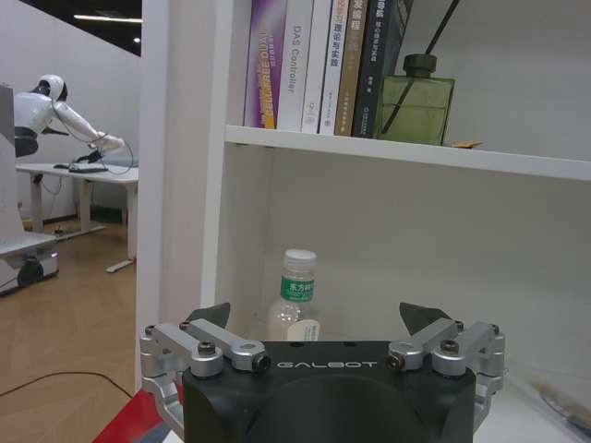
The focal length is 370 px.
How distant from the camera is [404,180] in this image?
604 mm

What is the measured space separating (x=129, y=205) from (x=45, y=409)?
5.590 feet

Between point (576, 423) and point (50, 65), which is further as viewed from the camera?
point (50, 65)

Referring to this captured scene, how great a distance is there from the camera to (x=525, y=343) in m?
0.618

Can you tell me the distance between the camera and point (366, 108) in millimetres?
417

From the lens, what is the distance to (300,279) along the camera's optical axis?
43.6 cm

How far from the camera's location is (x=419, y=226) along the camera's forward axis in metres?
0.613

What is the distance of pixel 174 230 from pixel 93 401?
1171 millimetres

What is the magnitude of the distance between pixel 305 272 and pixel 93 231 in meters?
3.805

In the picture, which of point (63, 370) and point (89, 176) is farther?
point (89, 176)

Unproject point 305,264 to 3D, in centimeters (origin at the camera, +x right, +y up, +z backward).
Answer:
(1.0, -4.5, -43.3)

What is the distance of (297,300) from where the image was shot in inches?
17.31

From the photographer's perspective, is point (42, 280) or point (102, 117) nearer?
point (42, 280)

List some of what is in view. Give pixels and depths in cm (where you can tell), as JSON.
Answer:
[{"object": "green glass bottle", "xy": [416, 105]}, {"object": "white-capped bottle", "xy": [294, 301], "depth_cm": 44.0}]

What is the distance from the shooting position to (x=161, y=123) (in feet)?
2.145

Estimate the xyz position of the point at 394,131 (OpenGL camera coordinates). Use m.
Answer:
(0.129, 0.125, -0.478)

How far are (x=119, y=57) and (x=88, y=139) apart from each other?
2302 millimetres

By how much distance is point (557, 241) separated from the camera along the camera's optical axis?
58.1 centimetres
